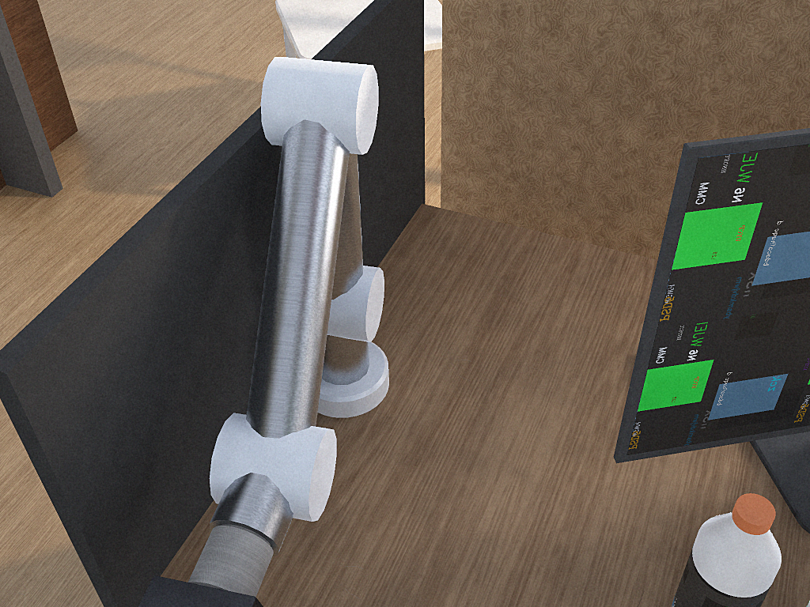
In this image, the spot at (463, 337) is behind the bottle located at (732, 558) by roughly 0.40 metres.
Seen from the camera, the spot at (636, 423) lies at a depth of 0.83 metres.
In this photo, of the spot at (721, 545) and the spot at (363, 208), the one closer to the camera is the spot at (721, 545).
